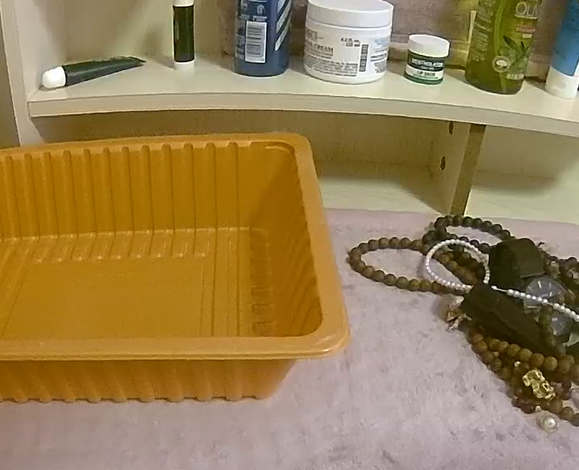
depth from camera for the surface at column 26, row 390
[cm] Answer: approx. 29 cm
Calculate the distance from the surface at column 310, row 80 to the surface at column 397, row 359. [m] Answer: approx. 0.22 m
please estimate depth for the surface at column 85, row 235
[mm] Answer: approx. 422 mm
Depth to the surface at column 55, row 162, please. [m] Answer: approx. 0.40 m
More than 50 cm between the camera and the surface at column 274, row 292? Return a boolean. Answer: false
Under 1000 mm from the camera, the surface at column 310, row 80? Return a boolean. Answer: true
